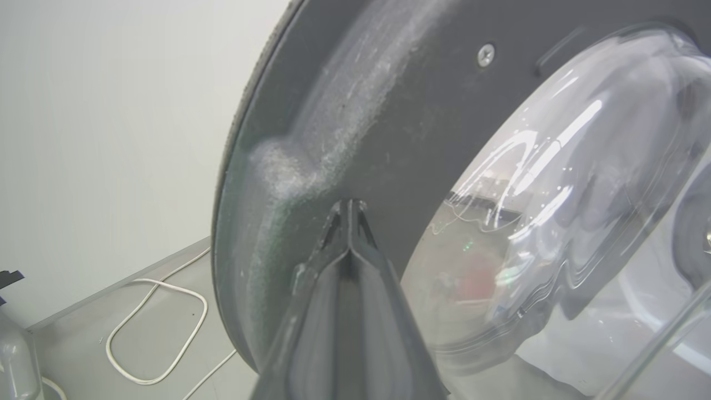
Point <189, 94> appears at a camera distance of 69 centimeters.
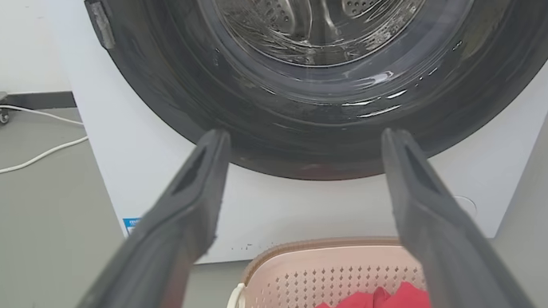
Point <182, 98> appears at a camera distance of 44 centimeters.
